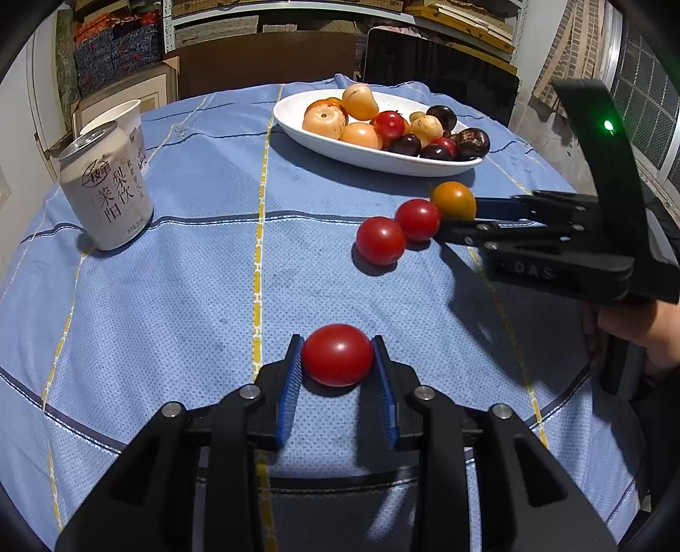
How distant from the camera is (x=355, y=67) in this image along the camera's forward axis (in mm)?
945

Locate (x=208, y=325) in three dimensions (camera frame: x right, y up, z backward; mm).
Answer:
(-70, -25, -129)

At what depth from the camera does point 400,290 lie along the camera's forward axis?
15.5 cm

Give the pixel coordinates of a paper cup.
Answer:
(121, 123)

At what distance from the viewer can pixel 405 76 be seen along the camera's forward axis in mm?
1074

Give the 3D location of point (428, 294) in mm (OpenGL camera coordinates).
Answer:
(58, -9, -155)

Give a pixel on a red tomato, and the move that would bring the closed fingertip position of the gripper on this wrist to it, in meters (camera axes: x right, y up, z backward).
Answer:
[337, 355], offset (0.001, 0.005, 0.029)

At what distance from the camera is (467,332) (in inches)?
5.58

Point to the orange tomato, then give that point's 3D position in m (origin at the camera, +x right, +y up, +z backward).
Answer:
[453, 200], at (0.085, 0.058, -0.169)

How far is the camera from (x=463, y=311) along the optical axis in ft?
0.492

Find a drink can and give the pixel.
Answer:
(106,189)

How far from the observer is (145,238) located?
0.529 feet

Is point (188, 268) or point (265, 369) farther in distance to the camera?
point (188, 268)

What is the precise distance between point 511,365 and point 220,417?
0.158 metres

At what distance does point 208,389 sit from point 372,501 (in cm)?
9.4

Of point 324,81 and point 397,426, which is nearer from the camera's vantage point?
point 397,426

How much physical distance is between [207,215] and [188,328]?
0.308ft

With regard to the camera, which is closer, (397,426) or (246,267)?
(397,426)

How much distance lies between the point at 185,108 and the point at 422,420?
0.568 meters

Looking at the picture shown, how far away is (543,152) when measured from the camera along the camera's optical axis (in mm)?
1072

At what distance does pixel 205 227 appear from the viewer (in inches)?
6.79
